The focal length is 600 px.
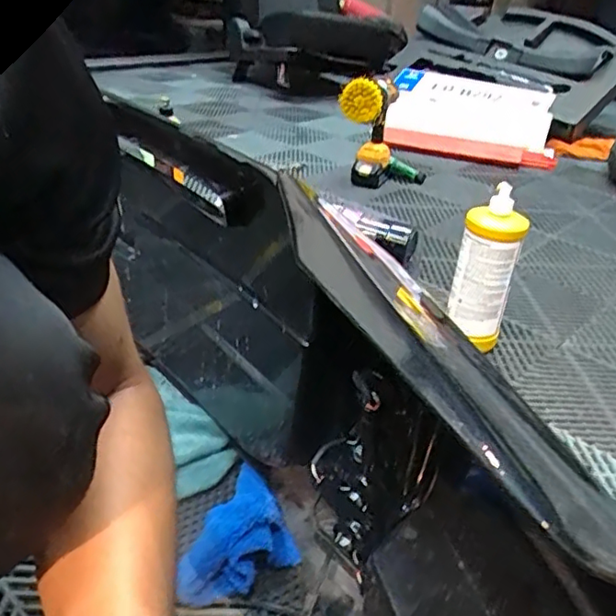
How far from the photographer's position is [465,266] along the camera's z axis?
915 millimetres

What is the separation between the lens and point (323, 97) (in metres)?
2.484

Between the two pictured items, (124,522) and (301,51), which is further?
(301,51)

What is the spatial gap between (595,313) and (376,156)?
667mm

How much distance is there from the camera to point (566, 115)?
2.187m

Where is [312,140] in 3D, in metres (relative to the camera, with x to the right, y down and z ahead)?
(0.016, -0.630, 2.265)

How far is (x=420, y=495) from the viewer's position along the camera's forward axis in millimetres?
360

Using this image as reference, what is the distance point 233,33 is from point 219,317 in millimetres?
2454

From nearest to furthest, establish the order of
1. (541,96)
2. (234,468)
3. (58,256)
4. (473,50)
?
1. (58,256)
2. (234,468)
3. (541,96)
4. (473,50)

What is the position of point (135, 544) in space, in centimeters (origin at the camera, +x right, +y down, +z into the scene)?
(-8.6, 11.8, 30.1)

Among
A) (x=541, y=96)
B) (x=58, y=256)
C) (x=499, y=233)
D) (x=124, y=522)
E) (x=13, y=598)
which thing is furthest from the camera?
(x=541, y=96)

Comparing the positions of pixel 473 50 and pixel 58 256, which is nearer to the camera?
pixel 58 256

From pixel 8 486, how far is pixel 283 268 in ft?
1.026

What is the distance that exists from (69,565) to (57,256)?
0.150 meters

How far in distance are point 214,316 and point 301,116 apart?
2097 mm

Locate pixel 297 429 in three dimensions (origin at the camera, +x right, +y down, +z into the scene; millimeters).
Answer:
(-9, 106, 526)

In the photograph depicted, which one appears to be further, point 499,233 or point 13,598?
point 499,233

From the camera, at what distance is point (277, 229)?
47.7cm

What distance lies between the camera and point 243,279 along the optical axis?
21.26 inches

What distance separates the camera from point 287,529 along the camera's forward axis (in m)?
0.586

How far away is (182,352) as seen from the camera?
666mm

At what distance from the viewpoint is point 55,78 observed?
0.263 metres

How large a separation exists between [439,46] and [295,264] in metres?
2.495
